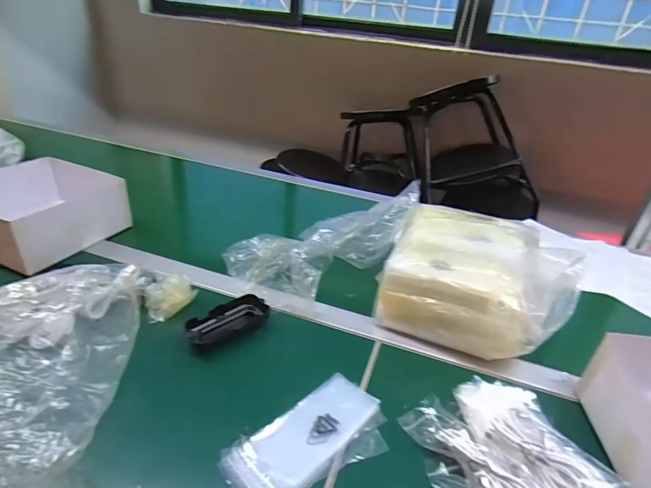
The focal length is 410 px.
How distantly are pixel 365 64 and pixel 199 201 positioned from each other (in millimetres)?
1397

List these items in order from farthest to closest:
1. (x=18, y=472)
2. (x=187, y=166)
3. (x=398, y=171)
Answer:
(x=187, y=166)
(x=398, y=171)
(x=18, y=472)

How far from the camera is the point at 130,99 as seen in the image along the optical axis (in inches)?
87.00

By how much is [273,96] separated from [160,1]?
94.7 cm

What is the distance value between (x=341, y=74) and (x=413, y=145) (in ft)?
4.543

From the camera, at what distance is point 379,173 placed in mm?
1685

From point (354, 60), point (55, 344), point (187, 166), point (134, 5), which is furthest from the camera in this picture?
point (354, 60)

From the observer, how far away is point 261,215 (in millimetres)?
2649

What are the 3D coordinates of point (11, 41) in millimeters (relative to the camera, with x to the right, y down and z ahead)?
(-1196, -774, 1547)

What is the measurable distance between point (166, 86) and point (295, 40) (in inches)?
33.36

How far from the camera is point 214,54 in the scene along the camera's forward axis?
242.4 centimetres

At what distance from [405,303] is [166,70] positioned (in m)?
2.285

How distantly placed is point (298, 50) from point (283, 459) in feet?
8.653

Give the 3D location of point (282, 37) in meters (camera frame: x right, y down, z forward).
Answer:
(-0.267, -1.288, 2.525)

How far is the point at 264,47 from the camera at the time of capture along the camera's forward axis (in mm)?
2542

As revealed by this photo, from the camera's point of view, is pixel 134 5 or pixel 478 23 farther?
pixel 134 5

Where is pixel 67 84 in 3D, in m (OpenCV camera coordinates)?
(-1.187, -0.734, 1.865)

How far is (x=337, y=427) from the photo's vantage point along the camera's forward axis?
43.8cm

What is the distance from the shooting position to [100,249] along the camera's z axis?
0.686 meters

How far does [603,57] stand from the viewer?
1.579 meters

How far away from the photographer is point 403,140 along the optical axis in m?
1.531

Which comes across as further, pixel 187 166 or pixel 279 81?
pixel 279 81

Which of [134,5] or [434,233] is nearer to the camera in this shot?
[434,233]
